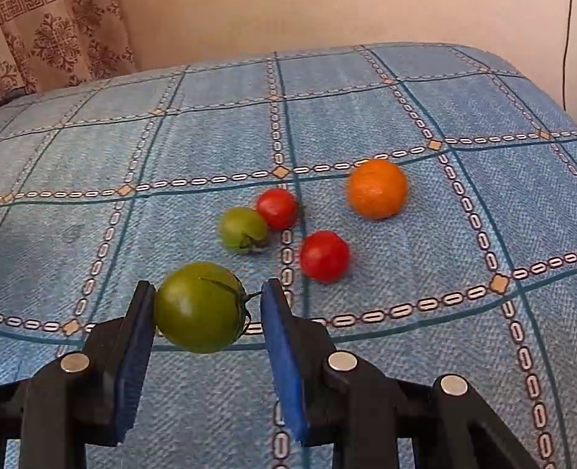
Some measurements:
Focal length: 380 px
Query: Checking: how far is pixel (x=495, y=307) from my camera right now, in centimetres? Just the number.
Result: 18.6
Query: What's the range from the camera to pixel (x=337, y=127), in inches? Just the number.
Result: 12.5
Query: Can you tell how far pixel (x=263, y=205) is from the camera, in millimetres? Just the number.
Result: 234
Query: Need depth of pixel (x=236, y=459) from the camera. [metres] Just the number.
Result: 0.147
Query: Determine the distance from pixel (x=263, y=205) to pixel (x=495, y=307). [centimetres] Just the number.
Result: 15.3
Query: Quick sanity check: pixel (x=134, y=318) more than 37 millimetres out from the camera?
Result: Yes.
